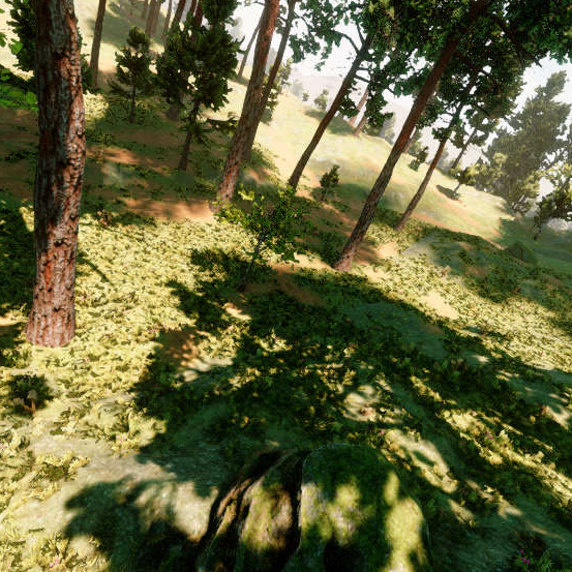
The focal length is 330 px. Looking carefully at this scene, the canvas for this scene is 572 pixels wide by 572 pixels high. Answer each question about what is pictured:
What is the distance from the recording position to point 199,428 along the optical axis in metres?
7.80

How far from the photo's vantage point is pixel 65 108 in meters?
7.16

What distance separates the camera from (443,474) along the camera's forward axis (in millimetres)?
7443

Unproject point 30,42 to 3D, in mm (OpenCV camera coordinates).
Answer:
(-14403, -13704, 19324)

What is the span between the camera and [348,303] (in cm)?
1760

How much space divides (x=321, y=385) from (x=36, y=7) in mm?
10981

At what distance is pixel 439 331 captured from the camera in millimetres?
14796

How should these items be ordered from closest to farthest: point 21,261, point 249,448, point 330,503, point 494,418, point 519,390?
point 330,503
point 249,448
point 494,418
point 519,390
point 21,261

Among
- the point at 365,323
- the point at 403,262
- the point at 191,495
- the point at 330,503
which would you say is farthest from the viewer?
the point at 403,262

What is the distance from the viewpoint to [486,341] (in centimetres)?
1541

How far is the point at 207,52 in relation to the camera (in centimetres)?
1913

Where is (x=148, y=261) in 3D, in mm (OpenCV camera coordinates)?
(-6263, -1112, 15308)

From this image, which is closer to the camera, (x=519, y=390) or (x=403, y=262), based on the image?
(x=519, y=390)

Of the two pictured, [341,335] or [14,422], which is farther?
[341,335]

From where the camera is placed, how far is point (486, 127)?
54.4 metres

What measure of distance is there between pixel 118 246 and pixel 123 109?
18.6m

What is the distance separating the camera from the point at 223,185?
69.2 ft

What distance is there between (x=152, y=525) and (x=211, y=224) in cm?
1724

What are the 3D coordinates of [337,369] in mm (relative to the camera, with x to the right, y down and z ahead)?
(1767, 2854, 11127)

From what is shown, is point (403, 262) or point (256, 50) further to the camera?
point (403, 262)

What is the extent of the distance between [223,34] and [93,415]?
66.5 ft

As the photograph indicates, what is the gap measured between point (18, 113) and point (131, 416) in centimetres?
2565

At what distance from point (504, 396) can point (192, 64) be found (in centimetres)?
2378
